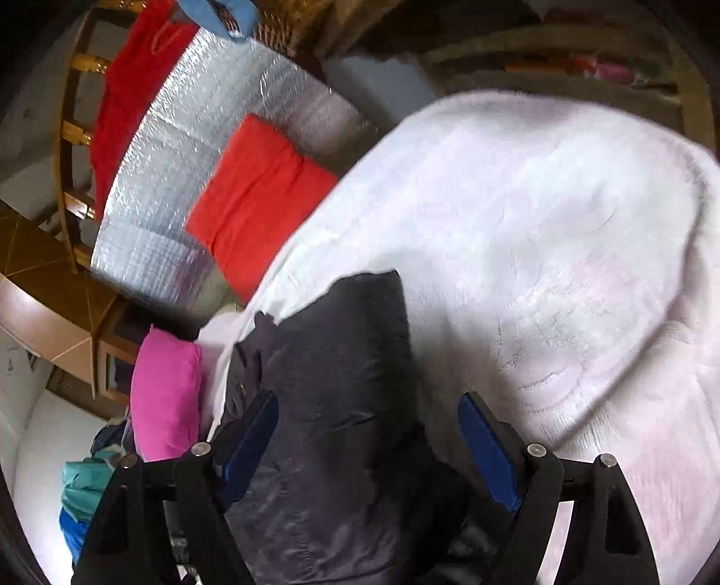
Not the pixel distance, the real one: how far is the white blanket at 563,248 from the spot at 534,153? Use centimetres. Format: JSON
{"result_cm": 10.5}
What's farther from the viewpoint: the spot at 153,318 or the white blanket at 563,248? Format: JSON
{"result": "spot at 153,318"}
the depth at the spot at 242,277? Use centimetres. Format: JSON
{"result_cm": 64.1}
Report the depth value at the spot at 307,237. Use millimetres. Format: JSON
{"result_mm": 452}
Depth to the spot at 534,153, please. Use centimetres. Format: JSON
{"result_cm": 16.8}
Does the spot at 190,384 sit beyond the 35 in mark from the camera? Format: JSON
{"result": false}
